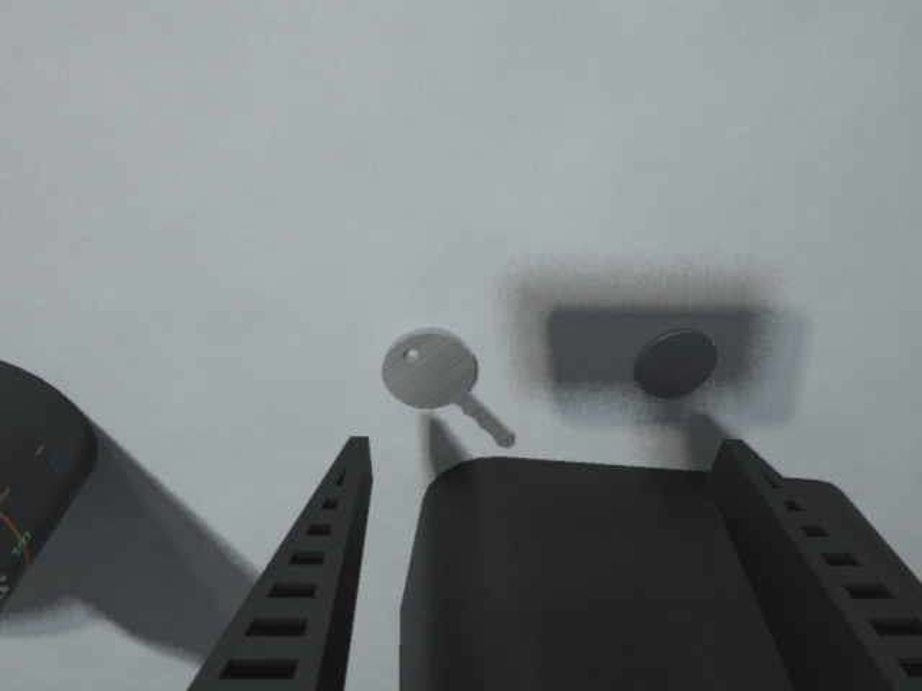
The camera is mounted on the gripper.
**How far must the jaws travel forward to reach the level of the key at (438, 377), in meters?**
approx. 0.033 m

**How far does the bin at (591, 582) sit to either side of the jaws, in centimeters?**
right 1.4 cm

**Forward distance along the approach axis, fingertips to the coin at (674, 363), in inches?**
approx. 1.5 in

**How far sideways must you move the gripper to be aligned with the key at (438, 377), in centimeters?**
left 2.3 cm

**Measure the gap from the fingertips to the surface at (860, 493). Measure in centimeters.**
approx. 14.4 cm

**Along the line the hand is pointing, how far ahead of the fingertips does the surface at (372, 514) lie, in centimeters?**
approx. 3.4 cm

